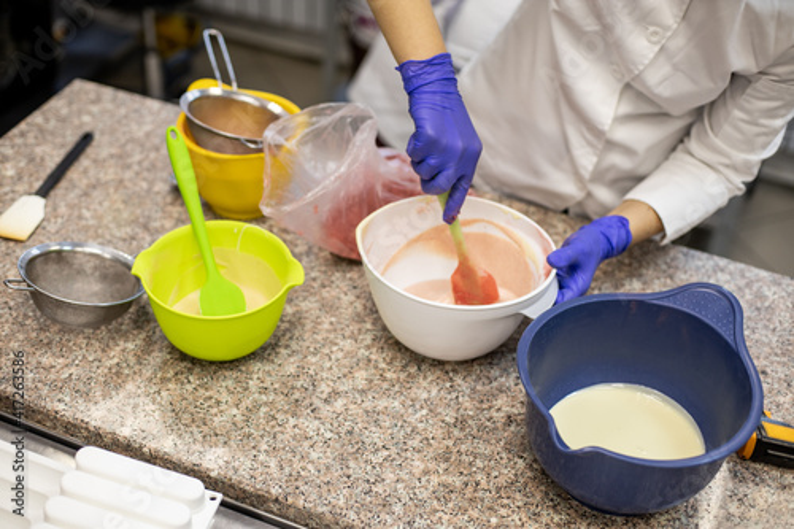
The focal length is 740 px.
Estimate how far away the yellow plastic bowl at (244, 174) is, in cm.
126.6
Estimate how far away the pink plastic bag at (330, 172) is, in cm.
124.6
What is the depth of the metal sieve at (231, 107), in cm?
133.3
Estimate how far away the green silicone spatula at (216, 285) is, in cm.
109.3
